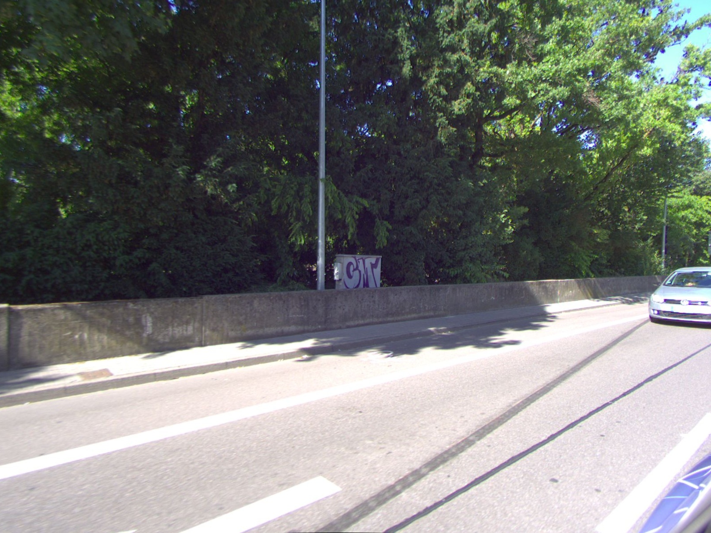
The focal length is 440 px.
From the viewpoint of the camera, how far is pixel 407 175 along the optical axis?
11592 mm

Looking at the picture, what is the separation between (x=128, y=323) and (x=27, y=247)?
8.70 feet

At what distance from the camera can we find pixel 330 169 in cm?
1078

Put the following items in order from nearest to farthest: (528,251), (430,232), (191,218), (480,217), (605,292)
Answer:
(191,218) → (430,232) → (480,217) → (528,251) → (605,292)

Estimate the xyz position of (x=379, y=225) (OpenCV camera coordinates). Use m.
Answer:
(0.61, -1.02, 11.39)

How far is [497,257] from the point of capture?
14.3m

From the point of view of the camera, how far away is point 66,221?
6.91 m

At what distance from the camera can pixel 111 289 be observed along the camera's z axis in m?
7.62

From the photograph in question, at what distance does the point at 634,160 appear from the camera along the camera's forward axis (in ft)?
73.9

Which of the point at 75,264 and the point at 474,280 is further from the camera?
the point at 474,280

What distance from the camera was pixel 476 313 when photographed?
11955 millimetres

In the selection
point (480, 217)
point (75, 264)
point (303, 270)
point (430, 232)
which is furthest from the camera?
point (480, 217)

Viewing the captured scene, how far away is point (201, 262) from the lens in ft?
28.4

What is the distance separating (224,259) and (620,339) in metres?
7.98

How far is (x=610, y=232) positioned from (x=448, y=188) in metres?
15.9

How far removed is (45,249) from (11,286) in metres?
0.73

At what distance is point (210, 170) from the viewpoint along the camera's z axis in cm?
798

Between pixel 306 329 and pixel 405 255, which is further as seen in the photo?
pixel 405 255

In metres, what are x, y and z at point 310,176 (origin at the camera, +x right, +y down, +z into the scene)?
(-1.00, -1.95, 9.83)

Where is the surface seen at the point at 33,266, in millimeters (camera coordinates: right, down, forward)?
(-5086, 7, 6775)

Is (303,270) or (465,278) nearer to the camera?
(303,270)

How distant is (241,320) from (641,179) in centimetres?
2854

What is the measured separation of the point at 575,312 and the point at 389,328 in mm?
7452
